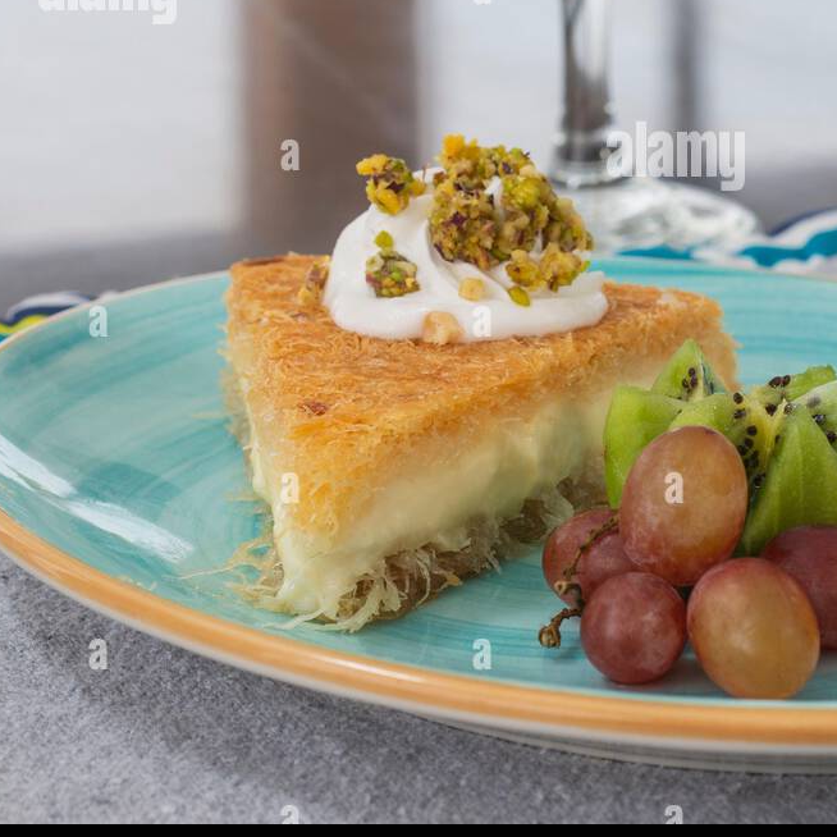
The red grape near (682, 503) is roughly 0.020 metres across.
